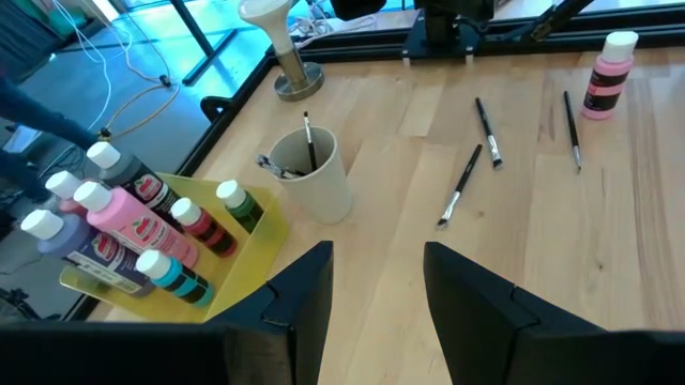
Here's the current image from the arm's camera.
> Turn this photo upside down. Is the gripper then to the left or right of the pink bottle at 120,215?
left
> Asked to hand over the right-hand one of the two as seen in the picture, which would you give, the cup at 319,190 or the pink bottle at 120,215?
the cup
